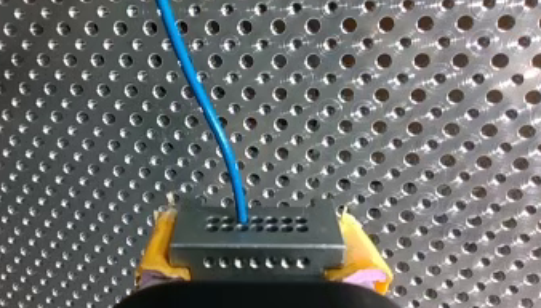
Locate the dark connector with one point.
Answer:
(256, 236)

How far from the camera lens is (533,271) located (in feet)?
1.03

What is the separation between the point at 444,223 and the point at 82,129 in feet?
0.83

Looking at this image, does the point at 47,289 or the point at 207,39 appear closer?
the point at 207,39

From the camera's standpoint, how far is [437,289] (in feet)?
1.10

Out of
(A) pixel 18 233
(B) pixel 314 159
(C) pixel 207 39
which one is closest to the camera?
(C) pixel 207 39

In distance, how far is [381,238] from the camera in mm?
326

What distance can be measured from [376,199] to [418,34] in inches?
4.17

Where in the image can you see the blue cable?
(200, 100)

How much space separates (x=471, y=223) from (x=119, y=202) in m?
0.24

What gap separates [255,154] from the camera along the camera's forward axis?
0.32 meters

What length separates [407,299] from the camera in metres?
0.34

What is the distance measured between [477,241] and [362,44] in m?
0.15

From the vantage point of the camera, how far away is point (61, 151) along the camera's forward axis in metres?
0.35

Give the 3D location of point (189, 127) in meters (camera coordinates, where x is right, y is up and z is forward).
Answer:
(-0.054, 0.018, 0.319)

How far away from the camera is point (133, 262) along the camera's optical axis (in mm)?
381

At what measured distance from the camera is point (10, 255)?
40.1 centimetres

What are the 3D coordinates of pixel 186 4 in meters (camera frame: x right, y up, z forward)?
(-0.050, 0.089, 0.286)

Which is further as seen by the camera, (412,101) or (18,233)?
(18,233)
